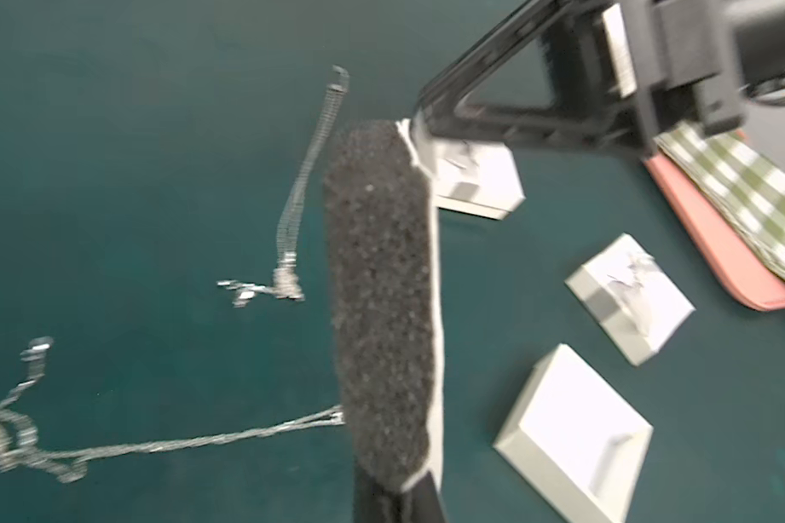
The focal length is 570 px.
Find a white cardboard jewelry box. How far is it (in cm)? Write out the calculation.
Location: (572, 439)
Edge pixels: (535, 489), (624, 400)
Apparent size = sqrt((624 - 535)^2 + (489 - 400)^2) = 126 px
Real size ≈ 8.1 cm
Distance = focal length * real size / apparent size = 570 * 8.1 / 126 = 36.6 cm
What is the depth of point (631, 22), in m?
0.200
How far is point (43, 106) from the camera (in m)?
0.351
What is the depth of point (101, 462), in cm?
25.6
